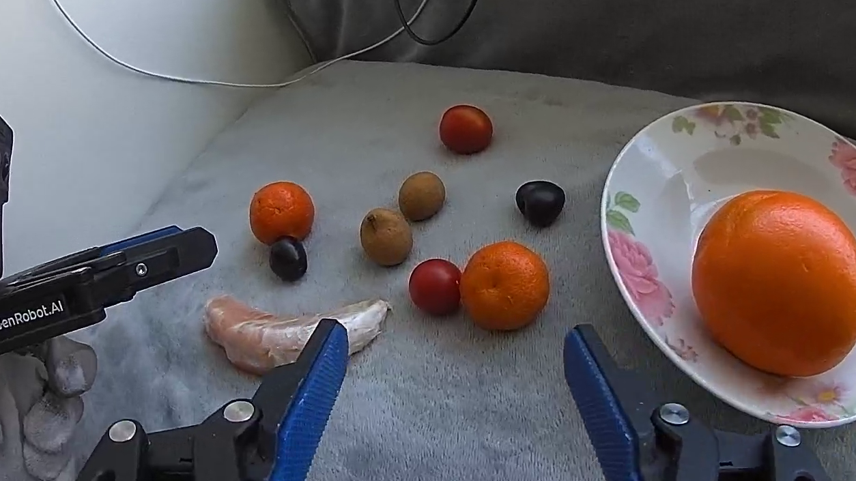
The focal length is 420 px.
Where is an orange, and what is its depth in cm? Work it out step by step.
Location: (504, 279)
Edges: (460, 285), (549, 285)
Span in pixels = 549 - 460 = 89 px
True span ~ 3.6 cm
Distance = focal length * true span / span in pixels = 420 * 3.6 / 89 = 17.0 cm
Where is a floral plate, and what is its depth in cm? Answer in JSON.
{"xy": [697, 155], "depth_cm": 19.3}
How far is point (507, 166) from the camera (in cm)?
24.8
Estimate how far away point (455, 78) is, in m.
0.330
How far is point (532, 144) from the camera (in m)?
0.255
